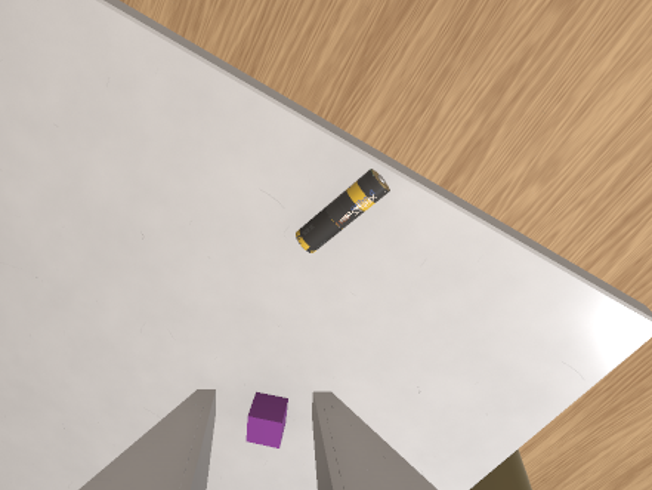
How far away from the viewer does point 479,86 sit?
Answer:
About 85.5 centimeters.
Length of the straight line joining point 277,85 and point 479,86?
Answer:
About 37.0 centimeters.
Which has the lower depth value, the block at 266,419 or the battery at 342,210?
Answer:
The battery.
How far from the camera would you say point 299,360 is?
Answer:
About 35.9 centimeters.
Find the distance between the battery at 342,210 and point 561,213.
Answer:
About 78.3 centimeters.
